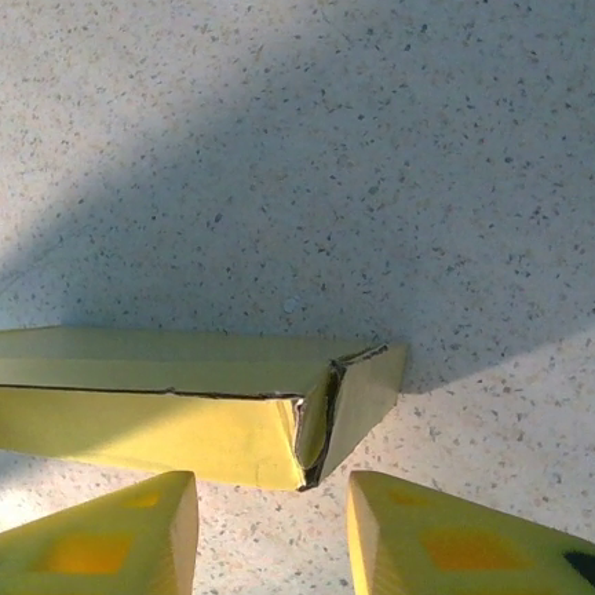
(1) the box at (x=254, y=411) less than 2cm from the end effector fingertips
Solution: No.
